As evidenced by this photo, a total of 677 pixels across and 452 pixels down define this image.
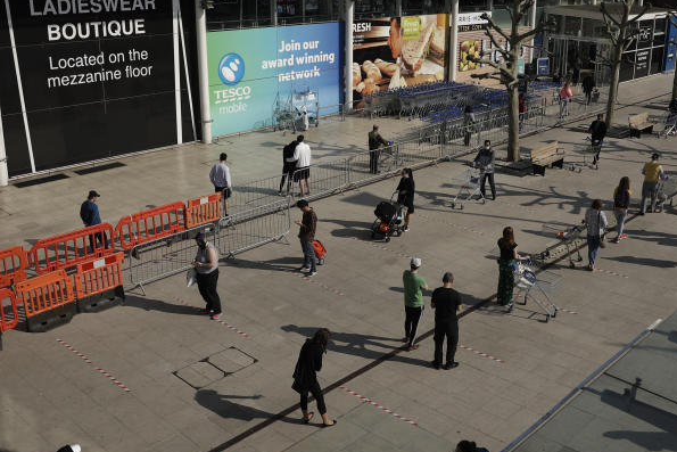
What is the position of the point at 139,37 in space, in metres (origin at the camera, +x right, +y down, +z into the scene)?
(-5.97, -5.70, 22.39)

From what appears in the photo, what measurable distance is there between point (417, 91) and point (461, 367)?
20099mm

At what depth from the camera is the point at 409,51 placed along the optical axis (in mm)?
31716

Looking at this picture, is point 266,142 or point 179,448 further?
point 266,142

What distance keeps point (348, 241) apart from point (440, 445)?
7517 millimetres

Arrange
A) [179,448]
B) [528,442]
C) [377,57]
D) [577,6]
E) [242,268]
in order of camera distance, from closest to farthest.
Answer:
[528,442]
[179,448]
[242,268]
[377,57]
[577,6]

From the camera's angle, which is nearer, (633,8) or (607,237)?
(607,237)

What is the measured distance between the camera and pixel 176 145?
24.4 meters

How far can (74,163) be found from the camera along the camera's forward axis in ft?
72.2

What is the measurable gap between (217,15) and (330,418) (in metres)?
17.6

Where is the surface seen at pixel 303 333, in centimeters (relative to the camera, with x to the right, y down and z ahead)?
(-57, 178, 1242)

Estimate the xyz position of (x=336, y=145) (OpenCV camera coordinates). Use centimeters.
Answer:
(-6, -273, 2467)

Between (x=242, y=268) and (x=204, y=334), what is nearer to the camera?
(x=204, y=334)

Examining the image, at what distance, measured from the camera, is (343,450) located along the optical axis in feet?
30.9

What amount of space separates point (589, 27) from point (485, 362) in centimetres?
3170

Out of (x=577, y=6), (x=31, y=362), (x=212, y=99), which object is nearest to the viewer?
(x=31, y=362)

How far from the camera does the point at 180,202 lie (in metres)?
17.1

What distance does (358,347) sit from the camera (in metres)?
11.9

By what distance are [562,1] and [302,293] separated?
3238 cm

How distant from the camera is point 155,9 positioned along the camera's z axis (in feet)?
73.9

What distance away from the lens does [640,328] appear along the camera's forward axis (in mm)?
12325

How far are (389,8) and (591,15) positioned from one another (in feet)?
39.5

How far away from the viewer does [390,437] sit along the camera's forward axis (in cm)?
961
